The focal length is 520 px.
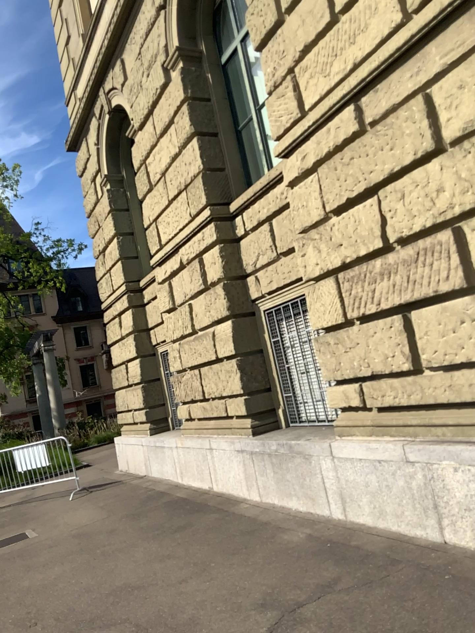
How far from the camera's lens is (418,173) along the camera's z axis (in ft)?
12.7

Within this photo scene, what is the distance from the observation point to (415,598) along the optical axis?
3.10m

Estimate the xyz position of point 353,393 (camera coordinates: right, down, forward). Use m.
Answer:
(1.05, 0.75, 4.70)

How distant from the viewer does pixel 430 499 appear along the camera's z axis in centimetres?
380

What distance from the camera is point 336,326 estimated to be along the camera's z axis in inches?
190

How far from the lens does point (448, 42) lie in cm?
357

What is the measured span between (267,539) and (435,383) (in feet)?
6.77

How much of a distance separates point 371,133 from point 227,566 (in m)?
3.73

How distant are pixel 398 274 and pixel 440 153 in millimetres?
937

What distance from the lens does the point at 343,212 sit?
182 inches

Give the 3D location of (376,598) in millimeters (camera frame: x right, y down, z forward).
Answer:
(846, 1748, 3170)

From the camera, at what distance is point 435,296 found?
381 cm

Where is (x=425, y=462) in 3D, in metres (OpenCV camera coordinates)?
(1.41, 1.14, 3.89)

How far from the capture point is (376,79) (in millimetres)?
4258

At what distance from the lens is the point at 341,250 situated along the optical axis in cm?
468
